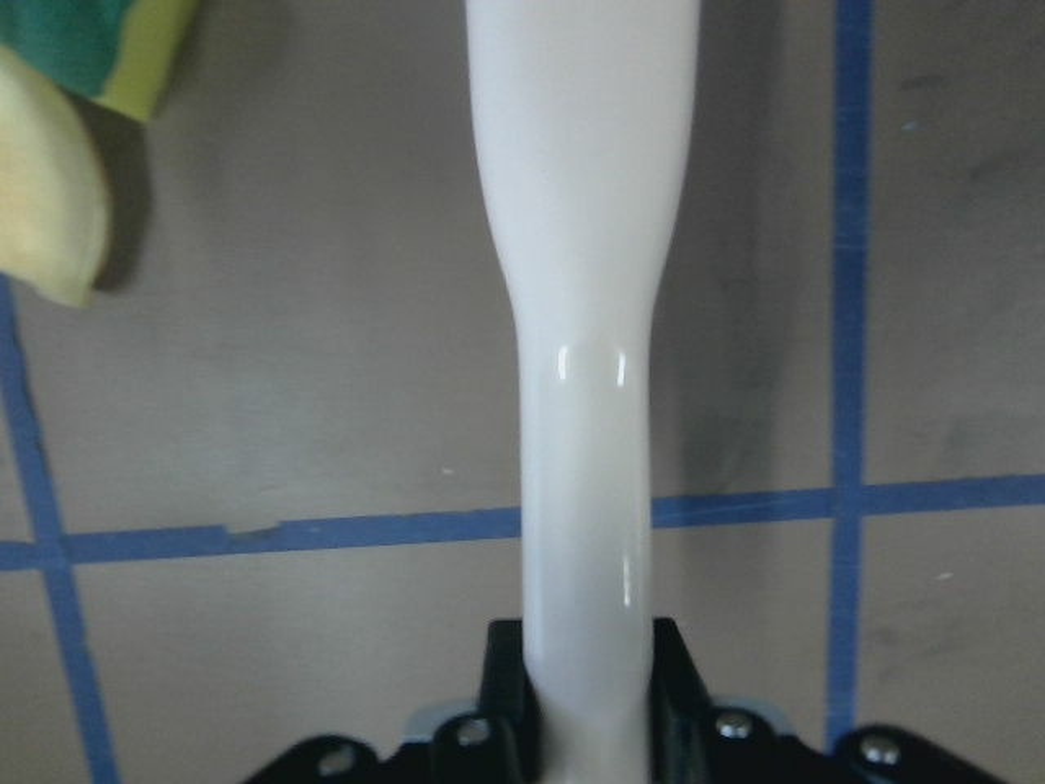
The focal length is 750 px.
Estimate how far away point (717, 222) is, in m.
0.213
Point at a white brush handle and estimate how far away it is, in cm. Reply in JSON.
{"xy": [582, 82], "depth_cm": 11.5}
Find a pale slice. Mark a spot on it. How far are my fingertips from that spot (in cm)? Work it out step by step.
Where the fingertips would meet: at (583, 670), depth: about 16.0 cm
Pale slice: at (56, 208), depth: about 19.9 cm
Ahead = object depth - fingertip depth = 19.9 - 16.0 = 3.9 cm
Right of the fingertips: about -13.7 cm
Down from the fingertips: about -10.7 cm
Total distance = sqrt(ahead^2 + right^2 + down^2) = sqrt(3.9^2 + (-13.7)^2 + (-10.7)^2) = 17.8 cm
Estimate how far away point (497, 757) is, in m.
0.106
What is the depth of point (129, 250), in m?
0.212
